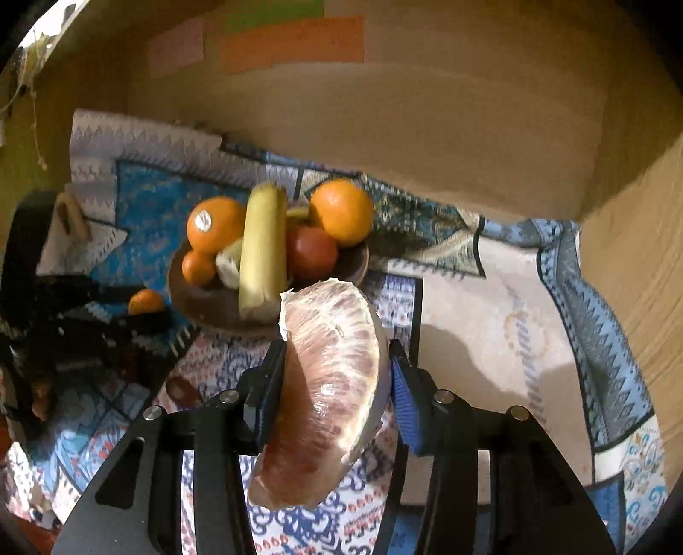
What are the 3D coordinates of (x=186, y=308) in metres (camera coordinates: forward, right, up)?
(0.187, -0.119, -0.021)

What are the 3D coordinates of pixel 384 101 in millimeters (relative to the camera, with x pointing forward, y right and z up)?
(246, 57, 207)

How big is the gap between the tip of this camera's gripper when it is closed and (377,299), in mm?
98

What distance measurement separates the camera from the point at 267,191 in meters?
0.197

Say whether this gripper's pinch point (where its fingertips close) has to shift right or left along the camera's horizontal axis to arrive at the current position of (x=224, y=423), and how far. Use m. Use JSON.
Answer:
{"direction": "left", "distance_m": 0.033}

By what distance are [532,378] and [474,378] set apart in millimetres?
56

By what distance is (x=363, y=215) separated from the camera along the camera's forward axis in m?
0.220

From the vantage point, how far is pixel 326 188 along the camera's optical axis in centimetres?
22.2

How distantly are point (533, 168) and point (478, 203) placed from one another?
0.297ft

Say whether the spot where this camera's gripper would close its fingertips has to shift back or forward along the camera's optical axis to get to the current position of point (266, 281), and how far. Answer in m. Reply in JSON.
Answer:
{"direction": "forward", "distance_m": 0.039}

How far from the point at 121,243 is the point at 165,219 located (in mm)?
81

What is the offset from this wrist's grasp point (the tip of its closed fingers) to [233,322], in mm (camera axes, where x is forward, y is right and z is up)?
(53, -76, 7)

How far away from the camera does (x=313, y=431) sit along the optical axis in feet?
0.267

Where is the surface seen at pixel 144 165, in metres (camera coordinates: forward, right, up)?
(0.242, -0.240, 0.147)

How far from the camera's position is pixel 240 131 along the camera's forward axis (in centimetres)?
32.1

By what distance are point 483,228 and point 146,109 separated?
0.585 m

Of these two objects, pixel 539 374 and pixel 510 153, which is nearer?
pixel 539 374

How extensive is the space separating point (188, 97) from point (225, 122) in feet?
0.299

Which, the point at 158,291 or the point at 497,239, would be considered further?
the point at 497,239

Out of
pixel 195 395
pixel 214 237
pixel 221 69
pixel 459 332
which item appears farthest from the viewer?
pixel 221 69

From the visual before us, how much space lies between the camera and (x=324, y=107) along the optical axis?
0.271 metres

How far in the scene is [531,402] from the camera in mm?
139

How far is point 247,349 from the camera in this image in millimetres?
182

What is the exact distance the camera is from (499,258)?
10.77 inches

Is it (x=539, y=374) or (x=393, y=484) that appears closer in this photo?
(x=393, y=484)

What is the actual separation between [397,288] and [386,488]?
0.531ft

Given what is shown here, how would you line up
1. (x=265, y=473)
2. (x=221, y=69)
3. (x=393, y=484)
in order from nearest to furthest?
(x=265, y=473)
(x=393, y=484)
(x=221, y=69)
